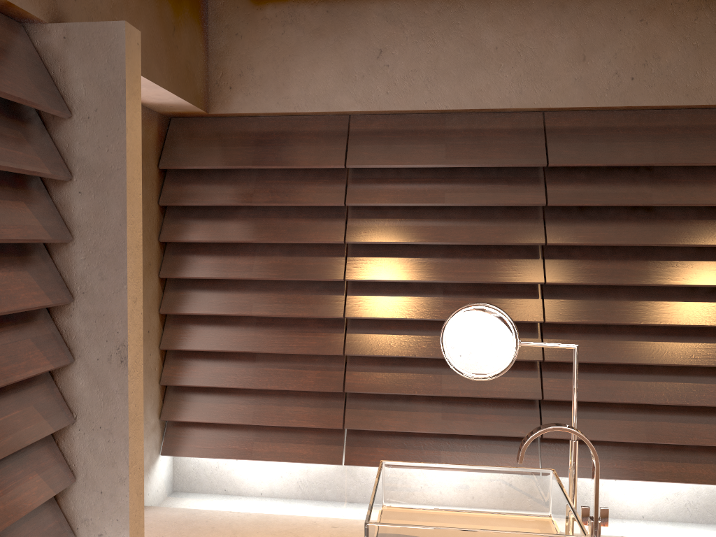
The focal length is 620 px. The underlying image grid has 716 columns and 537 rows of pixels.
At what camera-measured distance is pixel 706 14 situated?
9.61ft

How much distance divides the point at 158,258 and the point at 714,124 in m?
2.85

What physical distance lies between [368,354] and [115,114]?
1718 mm

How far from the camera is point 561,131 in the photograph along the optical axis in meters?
3.05

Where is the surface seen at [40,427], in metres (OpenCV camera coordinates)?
(-0.92, 0.46, 1.79)

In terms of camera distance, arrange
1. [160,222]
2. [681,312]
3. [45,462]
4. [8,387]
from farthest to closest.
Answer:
[160,222] > [681,312] > [45,462] > [8,387]

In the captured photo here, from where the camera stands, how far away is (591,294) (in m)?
3.05

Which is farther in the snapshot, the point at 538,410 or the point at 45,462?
the point at 538,410

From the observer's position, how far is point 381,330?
3.17 metres

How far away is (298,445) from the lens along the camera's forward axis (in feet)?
10.6

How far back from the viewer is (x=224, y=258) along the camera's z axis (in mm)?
3247

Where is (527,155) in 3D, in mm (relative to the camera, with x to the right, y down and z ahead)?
(822, -547, 3006)

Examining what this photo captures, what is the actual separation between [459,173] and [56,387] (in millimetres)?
2049

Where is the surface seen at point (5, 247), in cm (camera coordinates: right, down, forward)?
(-100, -6, 175)

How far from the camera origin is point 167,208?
3320 millimetres

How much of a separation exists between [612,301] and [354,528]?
1.64 m

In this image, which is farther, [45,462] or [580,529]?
[45,462]

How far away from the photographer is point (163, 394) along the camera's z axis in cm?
334

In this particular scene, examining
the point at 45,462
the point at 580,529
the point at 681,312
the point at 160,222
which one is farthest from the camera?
the point at 160,222

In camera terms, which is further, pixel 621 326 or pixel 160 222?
pixel 160 222

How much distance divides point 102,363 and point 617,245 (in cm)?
232

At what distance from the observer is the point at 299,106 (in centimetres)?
319

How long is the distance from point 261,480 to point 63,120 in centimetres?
224
